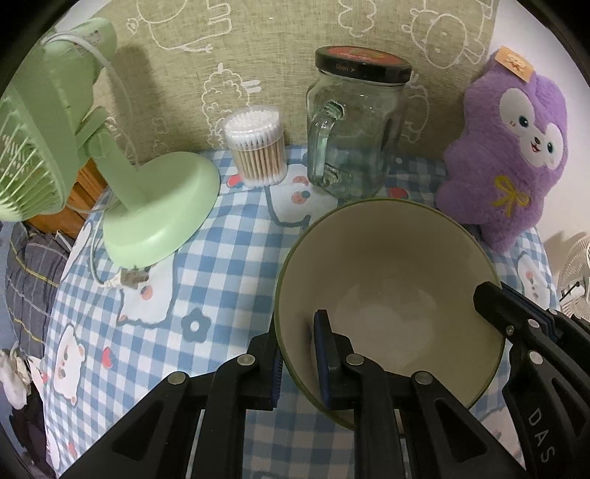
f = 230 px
the surface at (x=439, y=112) depth value (inches) = 7
the surface at (x=159, y=92) → the surface at (x=292, y=420) length (inches) = 14
the surface at (x=134, y=223) camera depth (inches) = 8
Euclidean distance the surface at (x=262, y=185) to the surface at (x=439, y=112) (inches) = 9
the surface at (x=411, y=192) vs the surface at (x=292, y=420) nearer = surface at (x=292, y=420)
estimated depth of the surface at (x=159, y=92) (inches) = 7
